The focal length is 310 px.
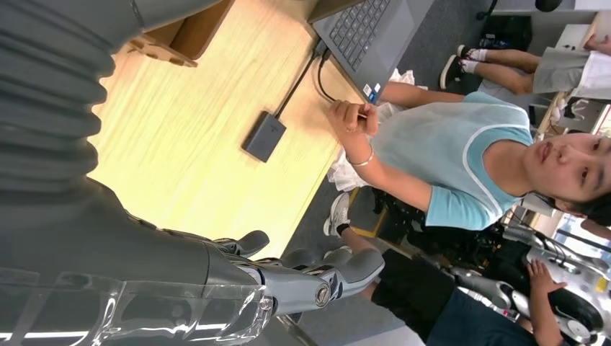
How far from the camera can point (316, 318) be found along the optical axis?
7.607ft

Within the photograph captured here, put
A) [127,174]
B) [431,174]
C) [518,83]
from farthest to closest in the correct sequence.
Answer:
[518,83]
[431,174]
[127,174]

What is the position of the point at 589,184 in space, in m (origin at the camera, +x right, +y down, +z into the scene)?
(0.549, 0.014, 0.591)

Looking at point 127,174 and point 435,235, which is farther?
point 435,235

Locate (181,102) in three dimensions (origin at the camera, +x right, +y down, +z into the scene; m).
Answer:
(-0.156, -0.095, 0.396)

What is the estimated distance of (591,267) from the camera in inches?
57.15

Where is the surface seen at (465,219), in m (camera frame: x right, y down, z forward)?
(0.400, 0.105, 0.767)

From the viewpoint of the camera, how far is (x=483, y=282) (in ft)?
5.012

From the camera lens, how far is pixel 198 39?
0.868 ft

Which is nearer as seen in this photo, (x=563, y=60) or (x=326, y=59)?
(x=326, y=59)

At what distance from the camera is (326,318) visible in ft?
7.904

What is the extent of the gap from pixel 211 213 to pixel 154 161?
0.413ft

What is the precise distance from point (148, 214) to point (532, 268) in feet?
5.718

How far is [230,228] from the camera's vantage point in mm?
519

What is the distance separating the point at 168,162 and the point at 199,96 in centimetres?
9.7

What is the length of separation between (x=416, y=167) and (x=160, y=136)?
2.283ft

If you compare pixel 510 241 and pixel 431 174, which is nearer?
pixel 431 174

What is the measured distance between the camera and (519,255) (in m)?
1.618

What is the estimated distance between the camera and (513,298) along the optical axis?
4.747 feet

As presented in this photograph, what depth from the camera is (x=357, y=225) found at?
2272mm

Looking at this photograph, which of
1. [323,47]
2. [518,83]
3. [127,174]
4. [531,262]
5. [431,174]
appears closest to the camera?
[127,174]

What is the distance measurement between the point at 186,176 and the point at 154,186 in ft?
0.147

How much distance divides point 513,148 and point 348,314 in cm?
229.1
